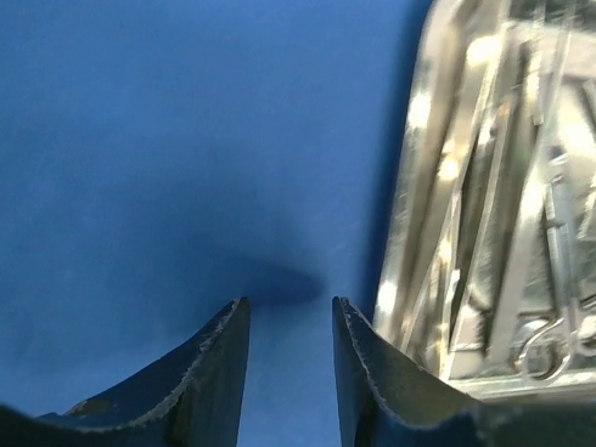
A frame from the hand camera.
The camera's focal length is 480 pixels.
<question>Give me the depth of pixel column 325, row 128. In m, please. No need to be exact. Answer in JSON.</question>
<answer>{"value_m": 0.14}</answer>
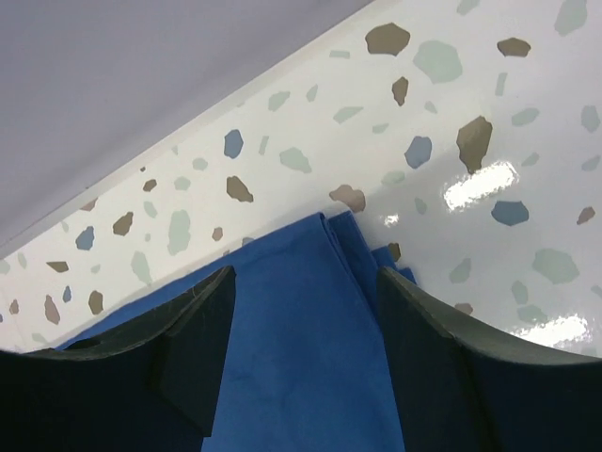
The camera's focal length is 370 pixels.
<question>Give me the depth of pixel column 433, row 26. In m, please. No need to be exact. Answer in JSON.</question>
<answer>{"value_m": 0.18}</answer>
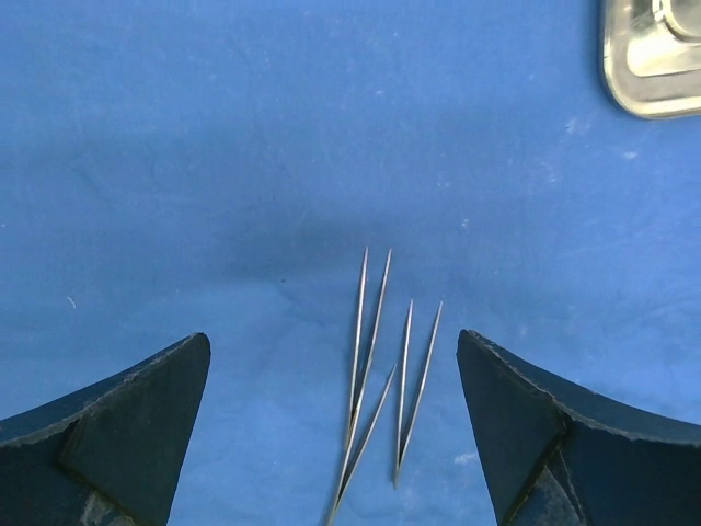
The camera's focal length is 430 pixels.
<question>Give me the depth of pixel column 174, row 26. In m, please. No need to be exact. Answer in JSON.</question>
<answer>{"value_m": 0.19}</answer>
